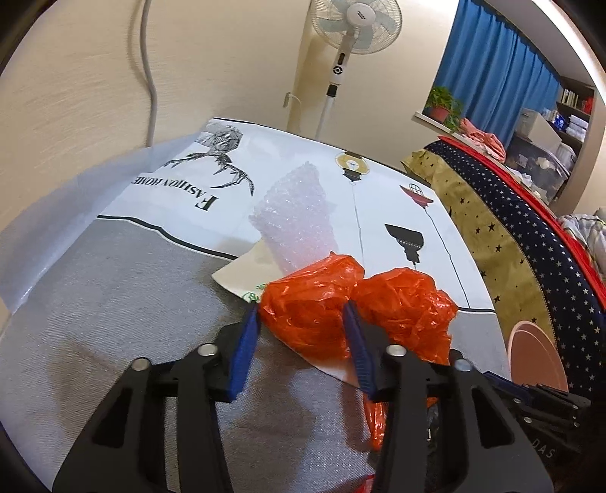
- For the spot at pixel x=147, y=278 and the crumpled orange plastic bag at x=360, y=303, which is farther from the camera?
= spot at pixel x=147, y=278
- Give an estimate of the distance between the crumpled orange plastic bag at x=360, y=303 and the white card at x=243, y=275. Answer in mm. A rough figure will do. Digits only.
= 87
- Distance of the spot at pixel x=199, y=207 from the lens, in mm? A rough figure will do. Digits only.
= 221
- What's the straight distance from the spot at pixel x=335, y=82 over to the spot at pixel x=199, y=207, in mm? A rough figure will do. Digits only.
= 1109
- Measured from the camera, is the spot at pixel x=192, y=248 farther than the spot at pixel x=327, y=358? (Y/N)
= Y
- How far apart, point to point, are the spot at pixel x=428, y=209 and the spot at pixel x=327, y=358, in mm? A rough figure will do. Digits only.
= 326
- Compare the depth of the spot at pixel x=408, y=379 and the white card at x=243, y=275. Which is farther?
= white card at x=243, y=275
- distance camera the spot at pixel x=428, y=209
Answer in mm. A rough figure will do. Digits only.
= 356
